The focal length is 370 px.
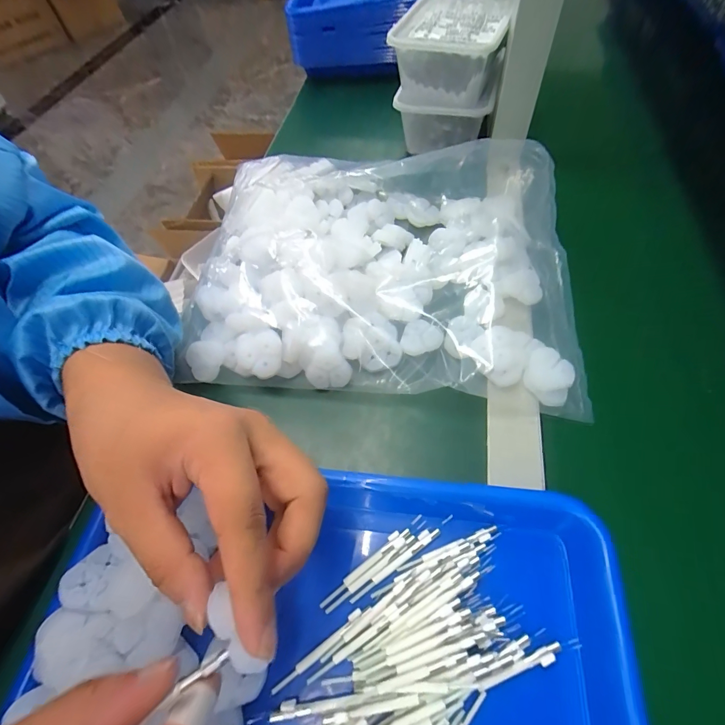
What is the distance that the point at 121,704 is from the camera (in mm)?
132

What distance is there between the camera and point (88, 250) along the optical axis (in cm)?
25.6

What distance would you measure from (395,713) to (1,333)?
31.0 cm

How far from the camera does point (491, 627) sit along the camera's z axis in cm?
20.9

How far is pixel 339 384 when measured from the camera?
309mm

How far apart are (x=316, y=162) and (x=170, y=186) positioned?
1.46 m

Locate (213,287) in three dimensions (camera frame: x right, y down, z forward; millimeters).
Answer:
(-142, -72, 358)

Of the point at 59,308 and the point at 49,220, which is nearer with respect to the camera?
the point at 59,308

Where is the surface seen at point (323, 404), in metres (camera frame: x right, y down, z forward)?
(-0.032, 0.036, 0.313)

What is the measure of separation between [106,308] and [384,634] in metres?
0.26

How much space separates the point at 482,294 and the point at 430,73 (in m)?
0.28

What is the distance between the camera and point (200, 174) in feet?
2.93

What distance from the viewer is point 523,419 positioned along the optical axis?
0.29m

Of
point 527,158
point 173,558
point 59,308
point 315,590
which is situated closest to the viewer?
point 173,558

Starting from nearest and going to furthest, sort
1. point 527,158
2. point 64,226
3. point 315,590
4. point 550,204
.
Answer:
point 315,590 < point 64,226 < point 550,204 < point 527,158

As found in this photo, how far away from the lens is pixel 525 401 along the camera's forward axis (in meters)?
0.29

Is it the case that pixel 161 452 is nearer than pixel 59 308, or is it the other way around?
pixel 161 452

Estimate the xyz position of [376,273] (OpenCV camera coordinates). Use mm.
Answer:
(13, -80, 334)

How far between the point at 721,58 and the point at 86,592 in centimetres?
94.6

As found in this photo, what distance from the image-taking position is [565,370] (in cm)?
29.0

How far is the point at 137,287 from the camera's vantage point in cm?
26.9

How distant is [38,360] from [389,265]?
0.858 feet

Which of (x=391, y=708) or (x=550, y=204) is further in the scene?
(x=550, y=204)
